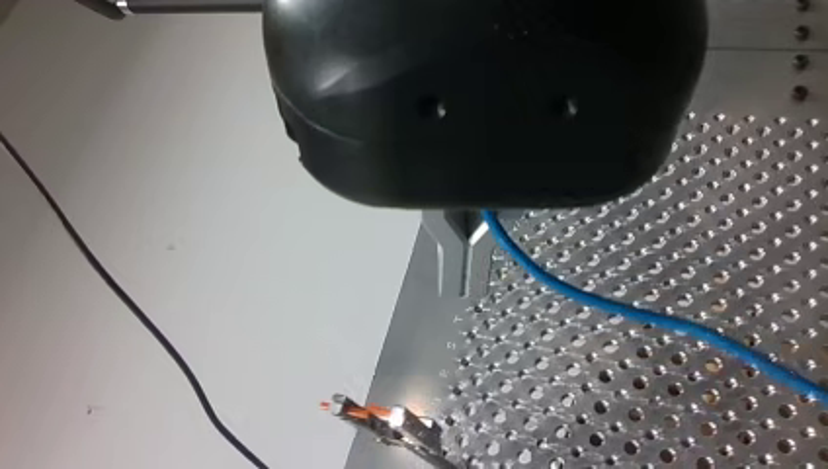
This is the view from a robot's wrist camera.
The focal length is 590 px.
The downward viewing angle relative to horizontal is 57 degrees.
